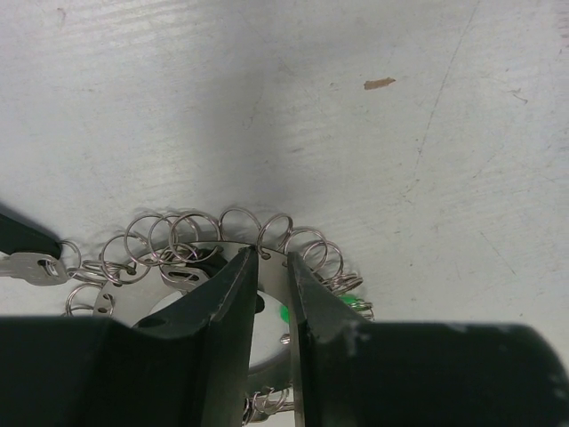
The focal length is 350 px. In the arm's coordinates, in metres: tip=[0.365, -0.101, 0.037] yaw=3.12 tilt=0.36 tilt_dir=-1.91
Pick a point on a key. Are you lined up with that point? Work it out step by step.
Key: pixel (38, 269)
Spot straight below the gripper: (267, 227)
Offset right in the picture ≈ -0.109 m
Offset up in the picture ≈ -0.013 m
Picture right, in the arm's axes = (cos(yaw), sin(yaw)) = (cos(3.12), sin(3.12)) = (-1.000, 0.022)
Picture up, in the arm's axes = (-sin(yaw), cos(yaw)) = (-0.022, -1.000)
Move = offset right × picture right + offset up × picture up = -0.109 × (-1.000, 0.022) + (-0.013) × (-0.022, -1.000) = (0.109, 0.011) m
New position = tip + move = (0.365, -0.101) + (0.109, 0.011) = (0.474, -0.090) m
Length of the move = √(0.109² + 0.011²) = 0.110 m
Lined up (within 0.02 m)? 0.110 ≥ 0.02, so no
